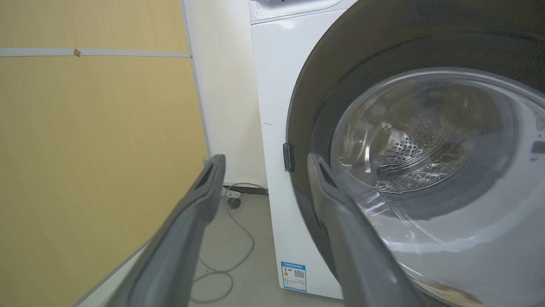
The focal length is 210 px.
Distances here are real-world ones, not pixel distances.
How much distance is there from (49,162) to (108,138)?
16.7 cm

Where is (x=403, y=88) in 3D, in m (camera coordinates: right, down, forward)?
(0.233, -0.106, 0.362)

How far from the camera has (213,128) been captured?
112.3 centimetres

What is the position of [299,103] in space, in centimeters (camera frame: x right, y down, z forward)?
(5.1, -8.1, 38.2)

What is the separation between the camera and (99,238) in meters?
0.646

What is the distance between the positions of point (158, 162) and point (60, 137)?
34.6cm

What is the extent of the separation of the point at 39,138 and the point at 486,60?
92.7 centimetres

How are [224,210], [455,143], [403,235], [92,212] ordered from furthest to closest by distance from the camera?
1. [224,210]
2. [92,212]
3. [403,235]
4. [455,143]

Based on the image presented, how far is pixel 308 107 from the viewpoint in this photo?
38.2 cm

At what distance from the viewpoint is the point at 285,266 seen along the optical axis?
0.582 meters

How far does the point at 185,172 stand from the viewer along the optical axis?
100.4cm

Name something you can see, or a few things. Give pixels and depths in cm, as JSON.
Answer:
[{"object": "door", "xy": [425, 170], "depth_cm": 43.1}]

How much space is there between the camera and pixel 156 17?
784 millimetres

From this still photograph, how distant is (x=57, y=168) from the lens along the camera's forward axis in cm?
53.4

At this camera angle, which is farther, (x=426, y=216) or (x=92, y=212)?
(x=92, y=212)

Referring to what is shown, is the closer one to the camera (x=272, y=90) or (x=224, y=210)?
(x=272, y=90)

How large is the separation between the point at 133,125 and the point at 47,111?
0.814 feet

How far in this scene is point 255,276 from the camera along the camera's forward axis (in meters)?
0.707
